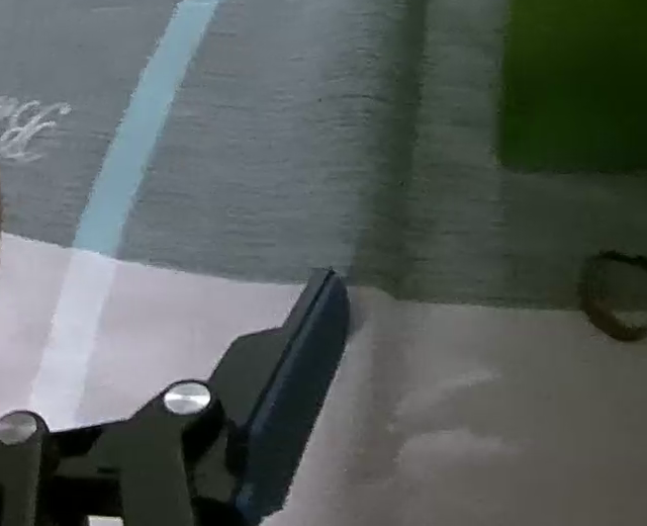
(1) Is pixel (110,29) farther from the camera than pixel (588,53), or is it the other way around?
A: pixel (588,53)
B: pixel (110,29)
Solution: B
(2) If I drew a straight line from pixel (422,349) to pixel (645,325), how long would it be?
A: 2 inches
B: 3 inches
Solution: A
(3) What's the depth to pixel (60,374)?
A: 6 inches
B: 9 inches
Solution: A
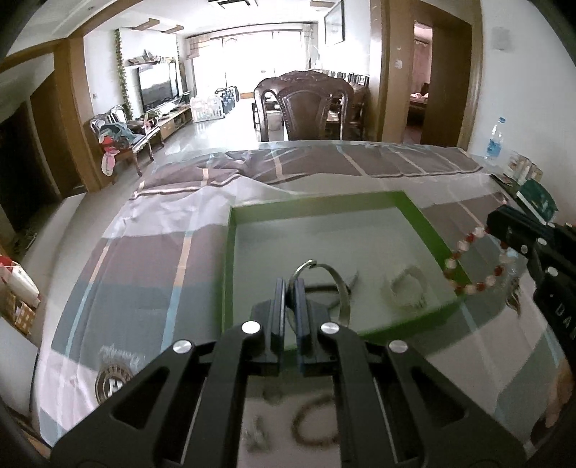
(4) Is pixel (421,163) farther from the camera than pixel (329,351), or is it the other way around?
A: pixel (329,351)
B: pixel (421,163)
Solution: B
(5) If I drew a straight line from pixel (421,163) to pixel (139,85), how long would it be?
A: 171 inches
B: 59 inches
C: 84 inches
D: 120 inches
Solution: A
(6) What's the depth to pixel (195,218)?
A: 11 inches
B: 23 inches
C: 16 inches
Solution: C
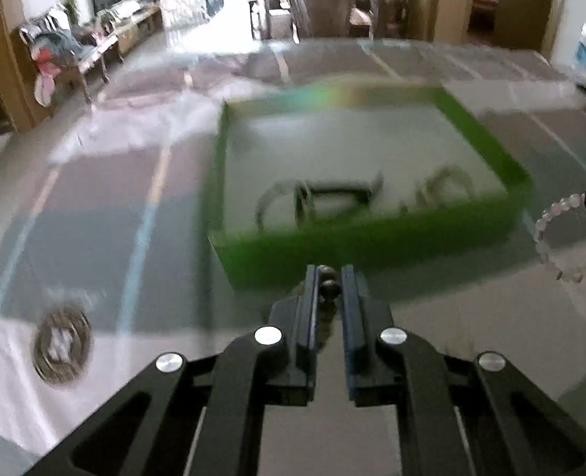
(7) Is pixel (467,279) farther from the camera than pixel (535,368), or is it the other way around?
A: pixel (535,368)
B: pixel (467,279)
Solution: B
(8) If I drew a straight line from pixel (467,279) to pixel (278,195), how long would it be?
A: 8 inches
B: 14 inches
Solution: A
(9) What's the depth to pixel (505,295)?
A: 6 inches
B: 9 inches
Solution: B
